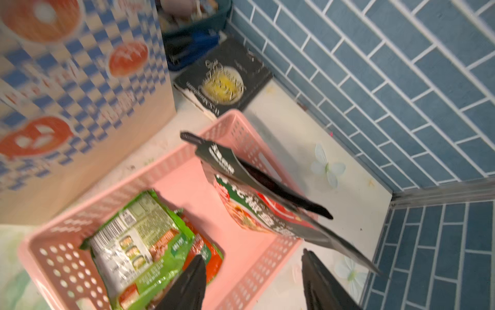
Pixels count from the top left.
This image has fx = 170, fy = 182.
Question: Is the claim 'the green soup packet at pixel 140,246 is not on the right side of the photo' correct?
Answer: yes

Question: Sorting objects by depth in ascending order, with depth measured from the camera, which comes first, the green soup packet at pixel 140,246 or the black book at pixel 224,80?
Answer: the green soup packet

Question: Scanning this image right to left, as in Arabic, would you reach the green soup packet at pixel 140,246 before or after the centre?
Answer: after

